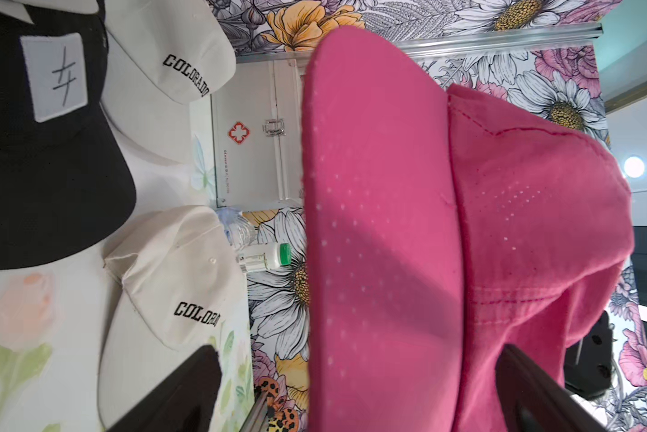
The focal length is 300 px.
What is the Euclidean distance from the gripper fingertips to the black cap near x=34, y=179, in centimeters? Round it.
26
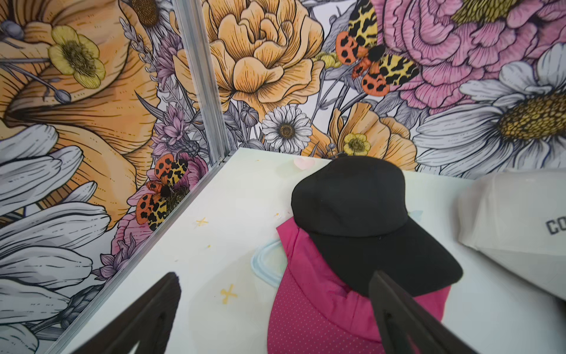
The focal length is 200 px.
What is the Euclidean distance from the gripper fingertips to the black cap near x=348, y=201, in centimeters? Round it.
22
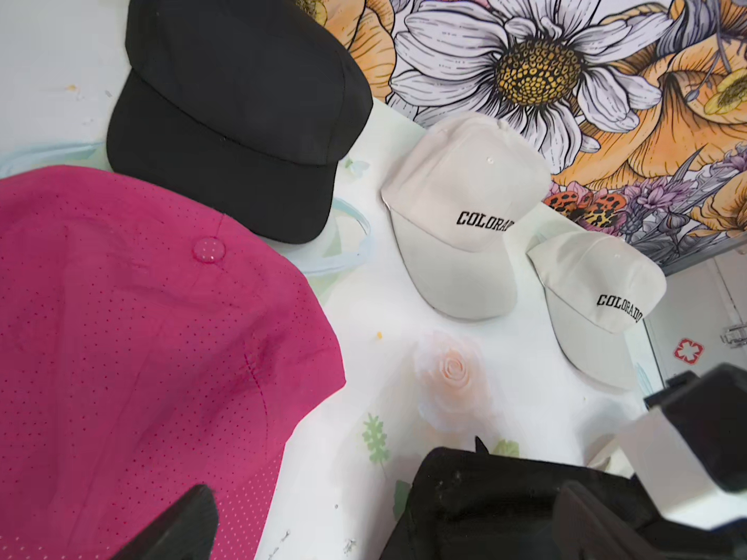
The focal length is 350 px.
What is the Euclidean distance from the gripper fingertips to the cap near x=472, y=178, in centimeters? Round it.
33
